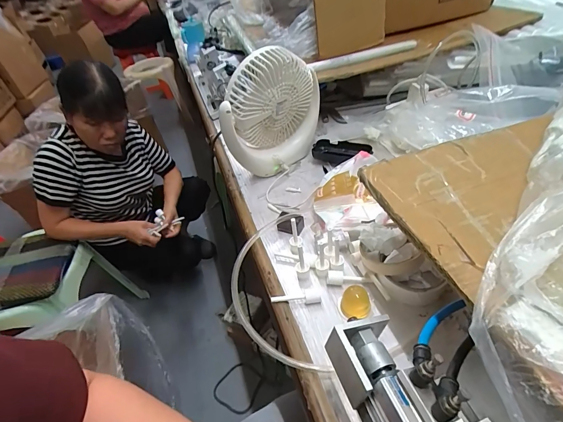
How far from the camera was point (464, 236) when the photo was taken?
298mm

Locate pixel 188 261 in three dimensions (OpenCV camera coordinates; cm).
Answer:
(-35.9, 19.3, 127.3)

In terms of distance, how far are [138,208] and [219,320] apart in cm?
50.2

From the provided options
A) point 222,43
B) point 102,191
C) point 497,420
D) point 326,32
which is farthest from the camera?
point 222,43

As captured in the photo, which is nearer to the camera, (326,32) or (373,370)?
(373,370)

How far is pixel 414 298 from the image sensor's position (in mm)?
398

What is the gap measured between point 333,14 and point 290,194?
383 mm

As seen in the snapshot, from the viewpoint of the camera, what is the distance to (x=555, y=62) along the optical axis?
2.199 ft

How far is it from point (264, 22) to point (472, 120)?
0.647 meters

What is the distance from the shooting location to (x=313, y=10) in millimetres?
660

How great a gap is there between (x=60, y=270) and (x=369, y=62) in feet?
3.027

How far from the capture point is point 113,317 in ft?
2.572

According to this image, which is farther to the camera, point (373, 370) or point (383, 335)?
point (383, 335)

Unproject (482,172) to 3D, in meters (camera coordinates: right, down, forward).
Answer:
(0.217, -0.042, 0.357)

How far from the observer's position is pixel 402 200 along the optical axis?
34.7 centimetres

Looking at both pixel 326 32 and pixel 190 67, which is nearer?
pixel 326 32

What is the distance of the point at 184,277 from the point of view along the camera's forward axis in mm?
1340

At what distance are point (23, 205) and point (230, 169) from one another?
112.9cm

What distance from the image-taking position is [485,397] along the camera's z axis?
0.283m

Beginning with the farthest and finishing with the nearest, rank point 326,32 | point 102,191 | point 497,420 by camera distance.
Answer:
point 102,191 → point 326,32 → point 497,420

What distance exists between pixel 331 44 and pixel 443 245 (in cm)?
56.8

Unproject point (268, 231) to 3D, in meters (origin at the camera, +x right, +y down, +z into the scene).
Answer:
(-0.021, 0.034, 0.528)

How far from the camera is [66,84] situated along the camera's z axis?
0.814m
